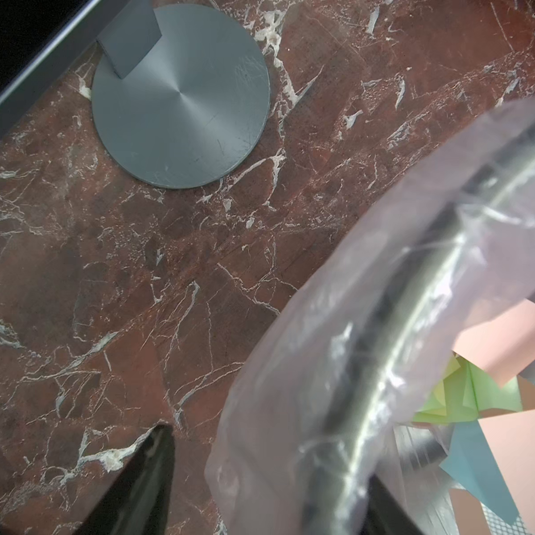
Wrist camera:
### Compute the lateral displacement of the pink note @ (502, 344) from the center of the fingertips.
165 mm right.

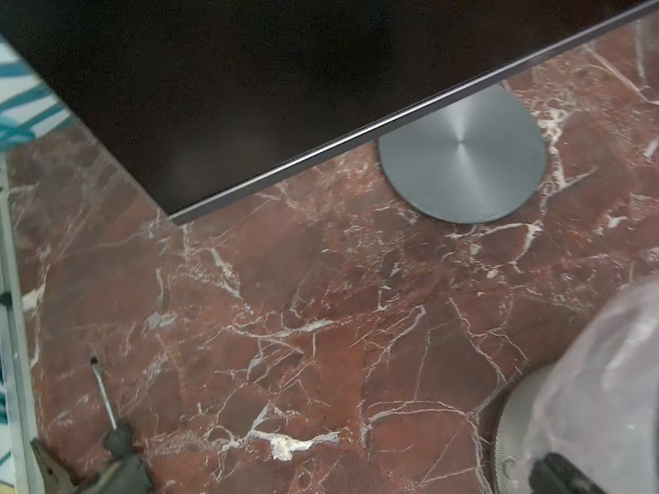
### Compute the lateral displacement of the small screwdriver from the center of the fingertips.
205 mm left.

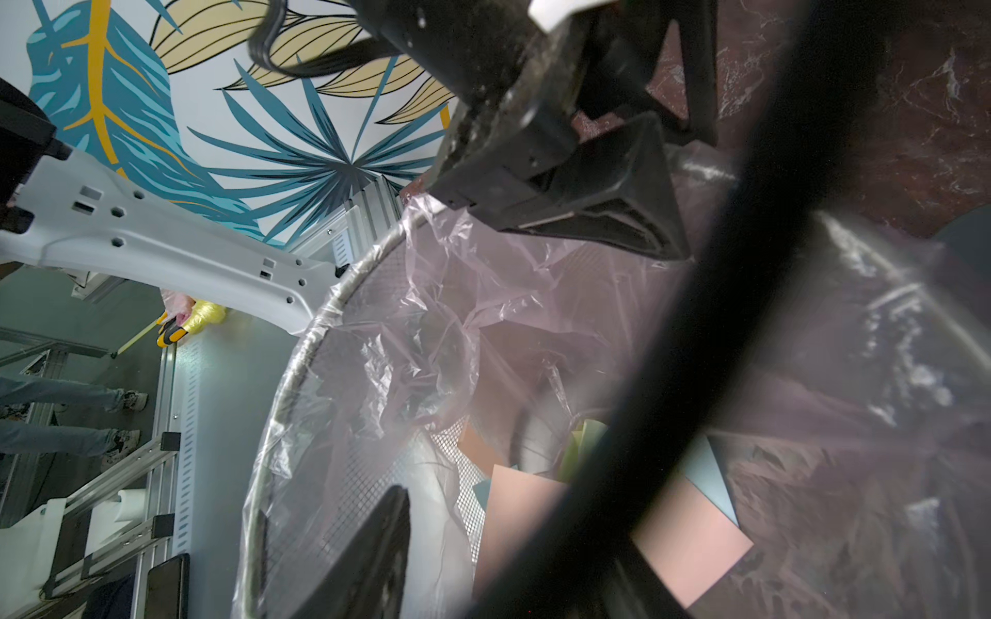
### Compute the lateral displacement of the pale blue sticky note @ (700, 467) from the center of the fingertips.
125 mm right.

